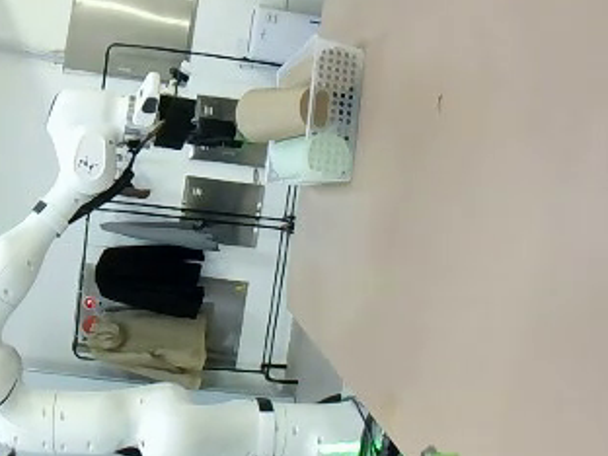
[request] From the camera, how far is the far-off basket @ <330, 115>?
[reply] 95.9 centimetres.
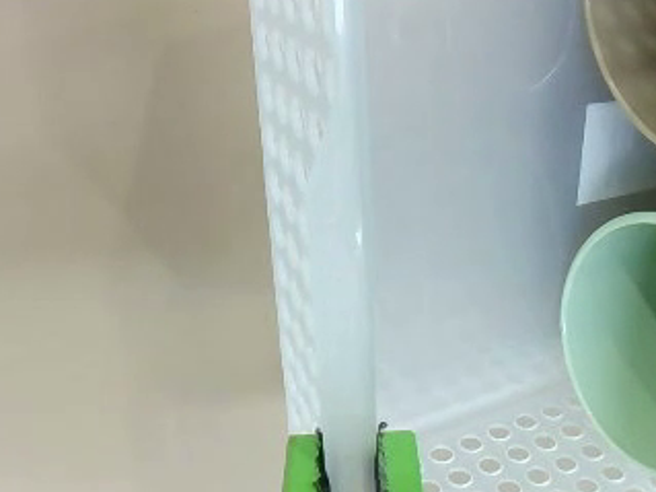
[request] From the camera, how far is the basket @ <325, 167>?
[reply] 11.9 centimetres.
